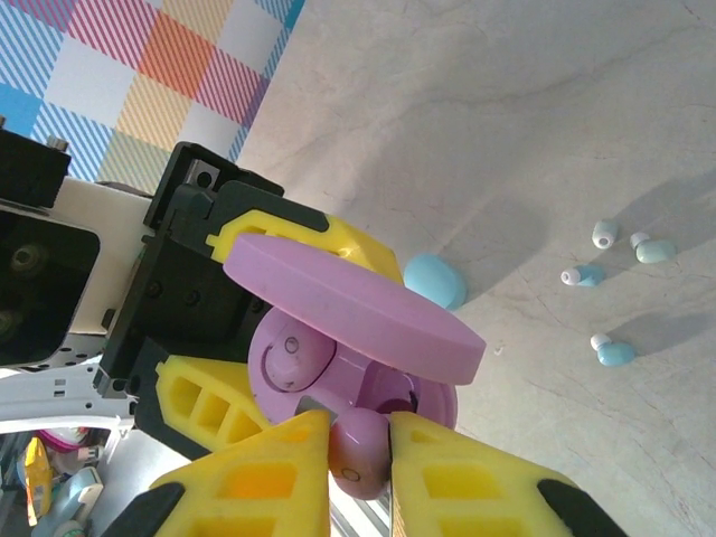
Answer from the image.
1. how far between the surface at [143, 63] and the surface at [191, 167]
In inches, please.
22.4 inches
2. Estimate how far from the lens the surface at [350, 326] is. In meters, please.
0.074 meters
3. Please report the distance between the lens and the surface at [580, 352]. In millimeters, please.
316 millimeters
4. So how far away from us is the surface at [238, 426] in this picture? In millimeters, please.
125 millimeters
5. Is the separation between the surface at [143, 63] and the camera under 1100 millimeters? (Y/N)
Y
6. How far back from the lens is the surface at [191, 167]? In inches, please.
6.3 inches
